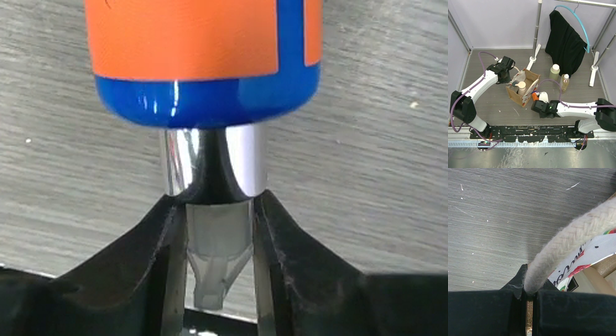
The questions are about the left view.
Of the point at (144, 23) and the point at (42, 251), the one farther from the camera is the point at (42, 251).
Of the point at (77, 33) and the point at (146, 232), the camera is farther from the point at (77, 33).
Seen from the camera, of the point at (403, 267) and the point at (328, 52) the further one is the point at (403, 267).
